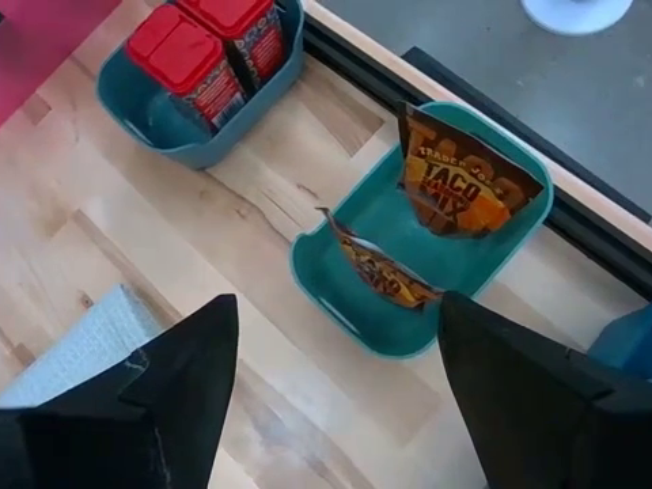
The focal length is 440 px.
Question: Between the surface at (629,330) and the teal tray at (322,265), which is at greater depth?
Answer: The teal tray at (322,265) is further away.

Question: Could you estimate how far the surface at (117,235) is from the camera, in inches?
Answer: 14.1 in from the camera.

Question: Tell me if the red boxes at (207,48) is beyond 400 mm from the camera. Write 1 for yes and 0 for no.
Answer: 0

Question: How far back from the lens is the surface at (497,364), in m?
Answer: 0.081 m from the camera.

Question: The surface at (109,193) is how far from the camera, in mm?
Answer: The surface at (109,193) sits about 368 mm away.

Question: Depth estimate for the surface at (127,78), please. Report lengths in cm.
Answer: About 33.9 cm from the camera.

